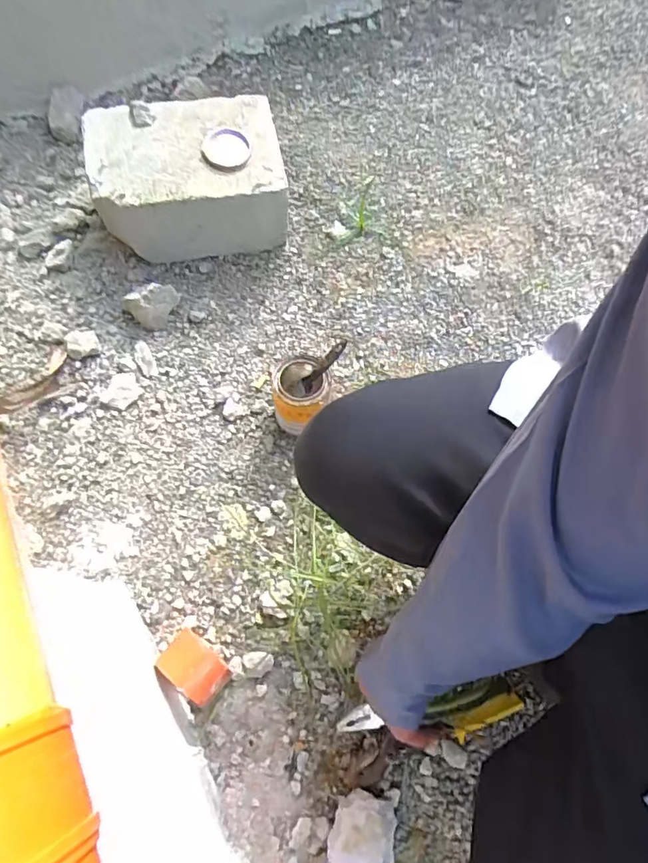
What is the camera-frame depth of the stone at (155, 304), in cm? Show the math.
Opposite edges: (172, 286), (137, 323)
Physical span across the view ≈ 8.1 cm
Apparent span = √((172 − 137)² + (323 − 286)²) = 51 px
Focal length ≈ 500 px
Distance from the camera = focal length × physical span / apparent span = 500 × 8.1 / 51 = 79.4 cm
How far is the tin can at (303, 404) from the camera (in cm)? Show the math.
Opposite edges: (298, 355), (297, 436)
Physical span across the view ≈ 11.8 cm
Apparent span = √((298 − 297)² + (436 − 355)²) = 81 px
Distance from the camera = focal length × physical span / apparent span = 500 × 11.8 / 81 = 72.8 cm
